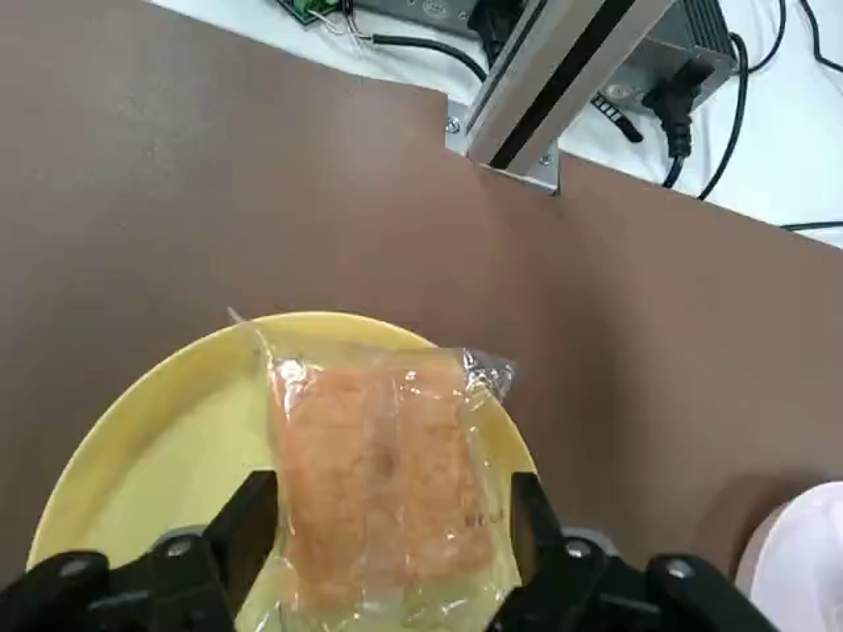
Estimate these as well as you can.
**Question:** From the camera's view, which side of the aluminium frame post at [553, 78] should you push, right or left, to slide it toward the bread pack at [382, 449]?
**Answer:** right

**Question:** If one person said the bread pack at [382, 449] is left of the aluminium frame post at [553, 78] and another said the aluminium frame post at [553, 78] is left of the bread pack at [382, 449], which claim would be wrong, the second claim or the first claim?
**Answer:** the second claim

**Question:** If a scanner read this picture from top to bottom, which of the bread pack at [382, 449] or the aluminium frame post at [553, 78] would get scanned last?
**Answer:** the bread pack

**Question:** A person stands in front of the camera, facing it. Which of their hands, right or left, is farther from the yellow plate at [145, 449]?
**Answer:** left

**Question:** A scan reads the image's pixels row by row starting from the top. Which does it reach first, the aluminium frame post at [553, 78] or the bread pack at [382, 449]?
**Answer:** the aluminium frame post

